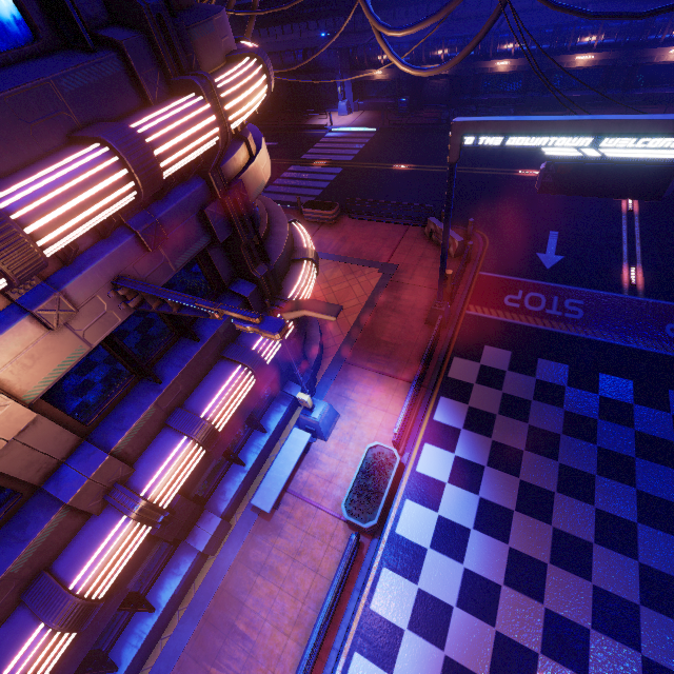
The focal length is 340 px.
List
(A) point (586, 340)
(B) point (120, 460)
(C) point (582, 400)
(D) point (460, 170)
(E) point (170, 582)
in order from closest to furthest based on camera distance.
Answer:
(B) point (120, 460), (E) point (170, 582), (C) point (582, 400), (A) point (586, 340), (D) point (460, 170)

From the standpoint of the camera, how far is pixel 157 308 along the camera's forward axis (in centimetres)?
532

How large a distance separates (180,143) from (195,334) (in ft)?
12.2

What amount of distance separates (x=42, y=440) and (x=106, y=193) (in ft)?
13.4

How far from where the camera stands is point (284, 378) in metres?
11.6

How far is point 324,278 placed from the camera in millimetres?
16609

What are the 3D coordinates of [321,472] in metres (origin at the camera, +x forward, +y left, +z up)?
(10.52, 0.48, -4.23)

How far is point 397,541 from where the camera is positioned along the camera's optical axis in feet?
30.1

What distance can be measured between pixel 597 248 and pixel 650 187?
9051 mm

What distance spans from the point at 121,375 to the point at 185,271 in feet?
8.15

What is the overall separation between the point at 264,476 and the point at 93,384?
6.16 metres

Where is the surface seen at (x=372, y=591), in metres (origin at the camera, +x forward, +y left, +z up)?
(8.58, -0.90, -6.47)

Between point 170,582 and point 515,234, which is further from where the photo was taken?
point 515,234

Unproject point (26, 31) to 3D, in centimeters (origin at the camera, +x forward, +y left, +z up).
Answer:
(430, 396, 391)

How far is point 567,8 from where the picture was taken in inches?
276

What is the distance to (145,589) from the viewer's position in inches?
332

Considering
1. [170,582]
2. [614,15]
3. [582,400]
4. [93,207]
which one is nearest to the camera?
[93,207]

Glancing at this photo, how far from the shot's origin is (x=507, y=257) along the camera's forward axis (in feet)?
51.8

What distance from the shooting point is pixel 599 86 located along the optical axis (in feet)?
78.6

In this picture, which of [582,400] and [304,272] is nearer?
[304,272]

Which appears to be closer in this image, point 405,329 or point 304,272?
point 304,272

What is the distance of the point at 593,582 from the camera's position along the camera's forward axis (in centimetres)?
801

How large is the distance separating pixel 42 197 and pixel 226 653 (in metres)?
10.2
